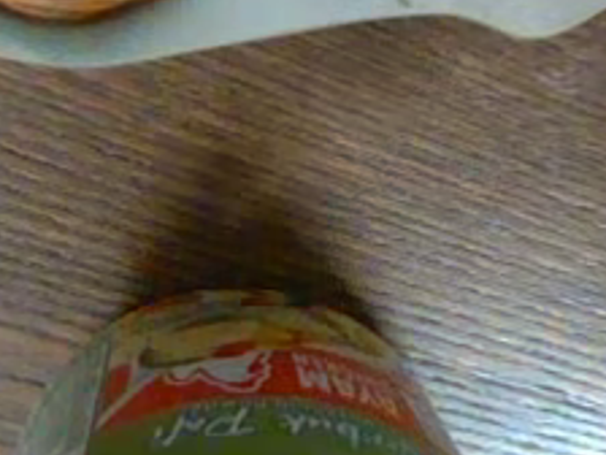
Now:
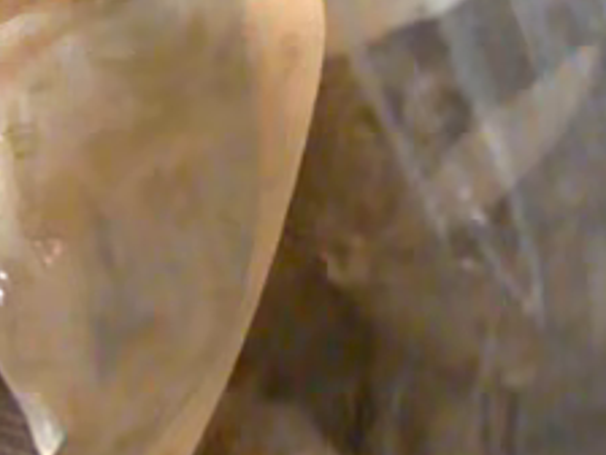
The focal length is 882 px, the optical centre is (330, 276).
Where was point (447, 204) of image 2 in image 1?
out of view
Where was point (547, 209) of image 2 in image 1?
out of view
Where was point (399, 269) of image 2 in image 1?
out of view
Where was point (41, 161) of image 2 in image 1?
out of view
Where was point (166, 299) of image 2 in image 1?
out of view
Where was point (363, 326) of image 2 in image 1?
out of view
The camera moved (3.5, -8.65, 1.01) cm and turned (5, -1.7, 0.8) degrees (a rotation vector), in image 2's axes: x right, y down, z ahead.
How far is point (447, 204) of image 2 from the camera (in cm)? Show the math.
Match in image 1: out of view, so can't triangulate
Depth ≈ 10.5 cm
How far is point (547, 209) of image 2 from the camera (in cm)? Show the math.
Match in image 1: out of view, so can't triangulate
Depth ≈ 10.6 cm
